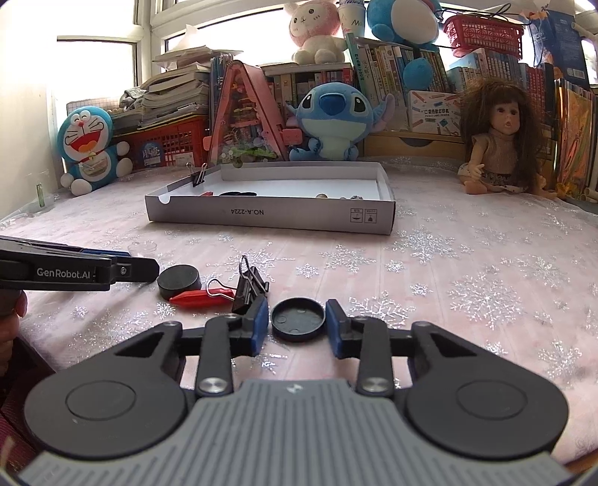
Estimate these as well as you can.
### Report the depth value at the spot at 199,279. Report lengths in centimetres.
20

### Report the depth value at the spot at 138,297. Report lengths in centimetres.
19

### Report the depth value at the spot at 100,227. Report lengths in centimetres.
33

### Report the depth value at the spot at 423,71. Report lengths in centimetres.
48

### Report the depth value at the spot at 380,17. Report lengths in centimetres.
48

